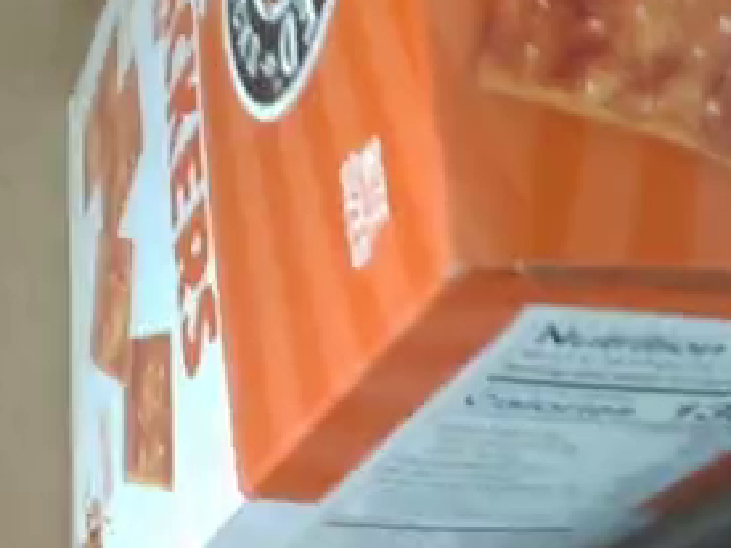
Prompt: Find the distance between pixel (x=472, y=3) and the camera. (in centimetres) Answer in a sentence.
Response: From the viewpoint of this photo, pixel (x=472, y=3) is 17.2 centimetres away.

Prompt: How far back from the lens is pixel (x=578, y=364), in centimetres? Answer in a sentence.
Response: The range from the camera to pixel (x=578, y=364) is 18.3 centimetres.

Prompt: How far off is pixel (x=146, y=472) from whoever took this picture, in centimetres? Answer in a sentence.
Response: In camera coordinates, pixel (x=146, y=472) has a depth of 27.8 centimetres.

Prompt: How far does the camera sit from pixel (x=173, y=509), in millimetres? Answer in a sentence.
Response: Measured from the camera, pixel (x=173, y=509) is 261 millimetres away.

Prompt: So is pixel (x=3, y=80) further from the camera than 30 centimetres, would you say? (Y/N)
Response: Y

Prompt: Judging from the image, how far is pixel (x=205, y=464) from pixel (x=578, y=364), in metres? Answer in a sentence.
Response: Measured in 3D, the distance from pixel (x=205, y=464) to pixel (x=578, y=364) is 0.079 metres.

